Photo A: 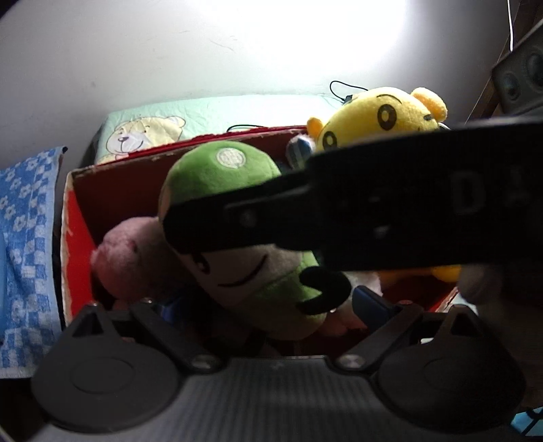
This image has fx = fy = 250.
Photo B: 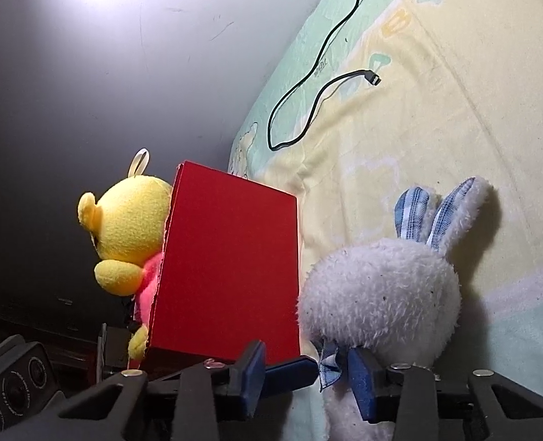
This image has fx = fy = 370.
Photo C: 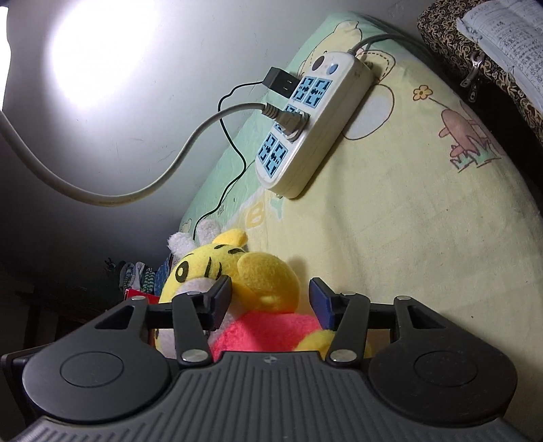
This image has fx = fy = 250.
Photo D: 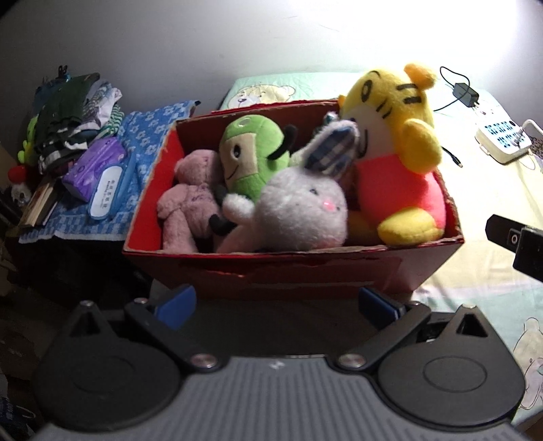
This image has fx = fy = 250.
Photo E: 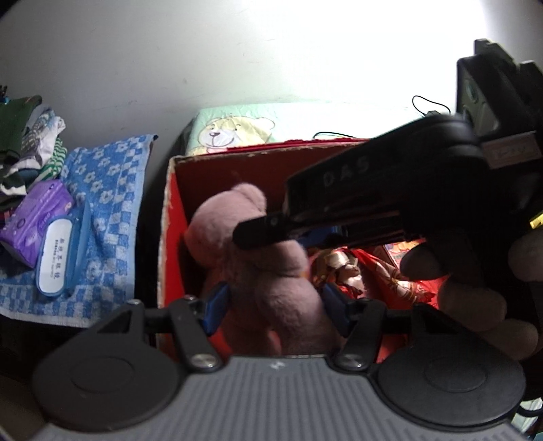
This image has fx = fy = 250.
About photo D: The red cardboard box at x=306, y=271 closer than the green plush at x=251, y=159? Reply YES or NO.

YES

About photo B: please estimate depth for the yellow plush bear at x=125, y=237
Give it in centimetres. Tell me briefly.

Close to 32 centimeters.

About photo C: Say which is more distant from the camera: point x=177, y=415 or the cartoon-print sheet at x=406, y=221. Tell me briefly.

the cartoon-print sheet at x=406, y=221

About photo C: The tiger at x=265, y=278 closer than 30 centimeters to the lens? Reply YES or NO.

YES

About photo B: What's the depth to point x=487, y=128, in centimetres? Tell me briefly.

It's 18 centimeters away.

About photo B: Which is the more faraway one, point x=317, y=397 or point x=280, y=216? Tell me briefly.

It would be point x=280, y=216.

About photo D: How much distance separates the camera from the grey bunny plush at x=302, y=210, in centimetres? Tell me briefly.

17 centimeters.

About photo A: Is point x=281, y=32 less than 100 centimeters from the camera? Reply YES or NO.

YES

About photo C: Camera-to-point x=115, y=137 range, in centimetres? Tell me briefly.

That's 56 centimeters.

